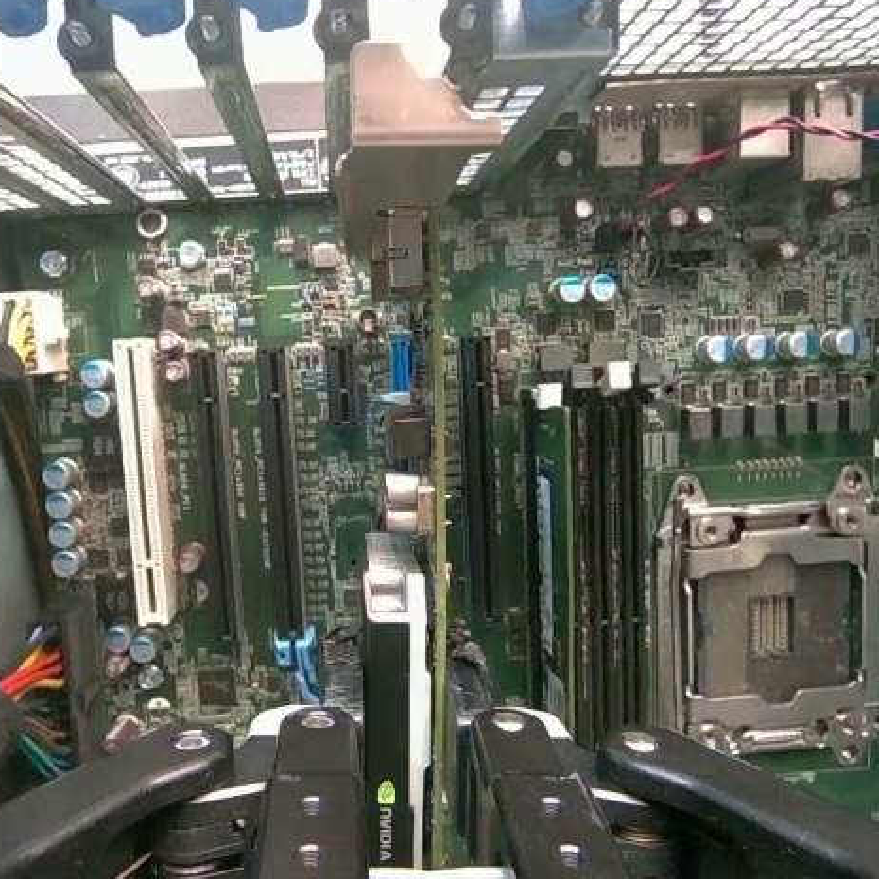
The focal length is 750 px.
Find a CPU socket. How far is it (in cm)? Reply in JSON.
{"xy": [770, 586], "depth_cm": 24.1}
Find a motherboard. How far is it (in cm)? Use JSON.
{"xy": [677, 369], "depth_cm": 23.5}
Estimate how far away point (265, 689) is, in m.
0.24
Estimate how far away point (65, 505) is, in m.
0.22
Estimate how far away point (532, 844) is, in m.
0.08
